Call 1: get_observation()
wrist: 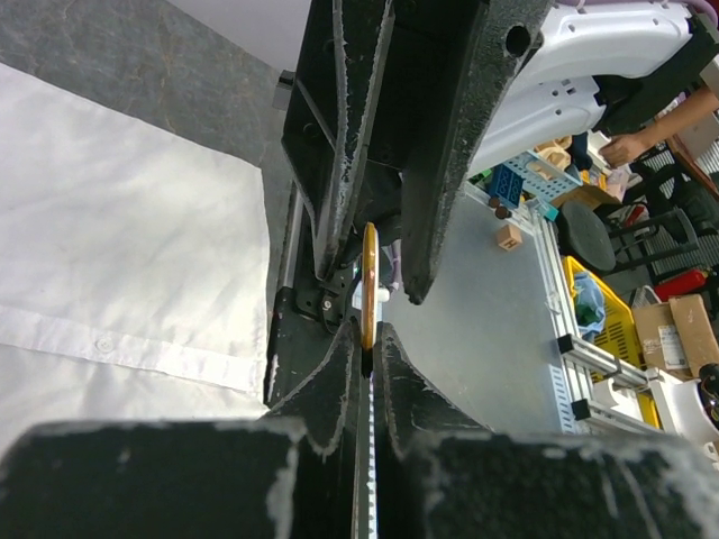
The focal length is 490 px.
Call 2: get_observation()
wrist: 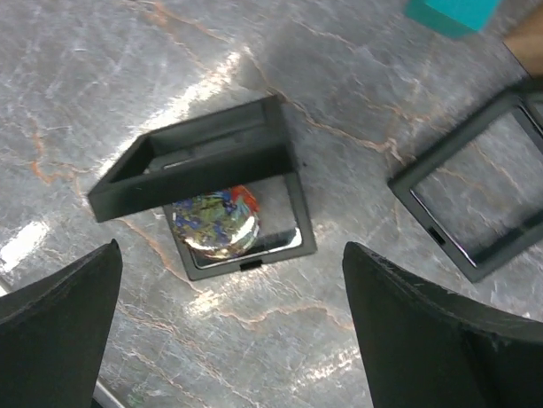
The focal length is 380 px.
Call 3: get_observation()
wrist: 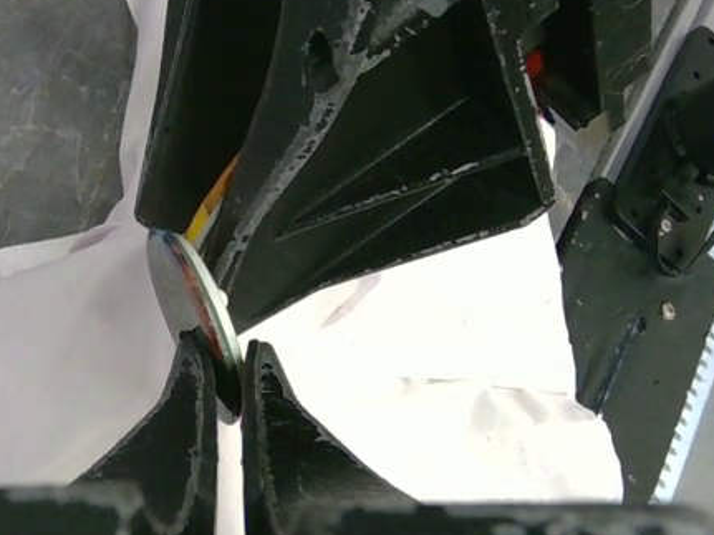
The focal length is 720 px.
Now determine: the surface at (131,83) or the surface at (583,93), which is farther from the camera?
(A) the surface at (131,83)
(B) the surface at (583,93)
A
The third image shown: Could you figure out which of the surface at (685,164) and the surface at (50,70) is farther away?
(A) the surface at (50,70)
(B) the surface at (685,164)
B
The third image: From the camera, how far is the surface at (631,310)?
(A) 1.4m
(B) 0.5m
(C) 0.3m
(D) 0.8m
B
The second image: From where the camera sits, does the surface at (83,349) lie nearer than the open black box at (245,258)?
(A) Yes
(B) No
A
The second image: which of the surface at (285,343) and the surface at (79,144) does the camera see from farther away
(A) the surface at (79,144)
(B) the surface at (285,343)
B
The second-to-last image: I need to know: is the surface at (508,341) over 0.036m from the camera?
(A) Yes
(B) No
A
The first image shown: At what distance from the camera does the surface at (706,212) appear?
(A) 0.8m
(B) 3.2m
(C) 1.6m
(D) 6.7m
B
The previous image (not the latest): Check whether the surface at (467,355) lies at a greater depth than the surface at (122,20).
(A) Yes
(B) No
B
